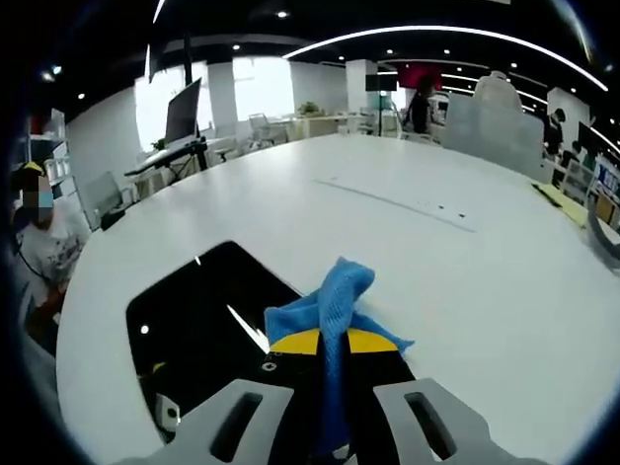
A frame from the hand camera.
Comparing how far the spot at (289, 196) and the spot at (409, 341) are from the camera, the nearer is the spot at (409, 341).
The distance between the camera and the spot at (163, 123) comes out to 298 cm.
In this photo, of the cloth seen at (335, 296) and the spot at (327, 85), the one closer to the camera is the cloth seen at (335, 296).
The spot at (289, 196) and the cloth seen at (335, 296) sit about 24 cm from each other.
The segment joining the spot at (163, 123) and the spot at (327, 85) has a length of 467 cm.
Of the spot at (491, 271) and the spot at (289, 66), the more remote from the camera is the spot at (289, 66).
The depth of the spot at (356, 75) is 472 cm.
